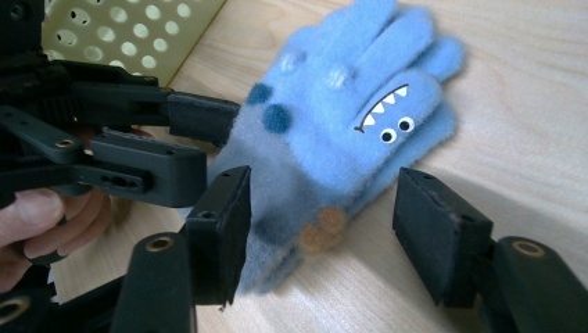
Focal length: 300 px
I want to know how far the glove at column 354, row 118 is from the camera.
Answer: 12.2 centimeters.
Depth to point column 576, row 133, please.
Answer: 9.2 centimeters.
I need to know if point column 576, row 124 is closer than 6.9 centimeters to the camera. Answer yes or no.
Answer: No.
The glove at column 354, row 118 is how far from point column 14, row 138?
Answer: 13.1 centimeters.
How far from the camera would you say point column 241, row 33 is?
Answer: 20.8 centimeters.
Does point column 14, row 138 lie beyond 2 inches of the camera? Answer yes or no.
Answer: Yes.
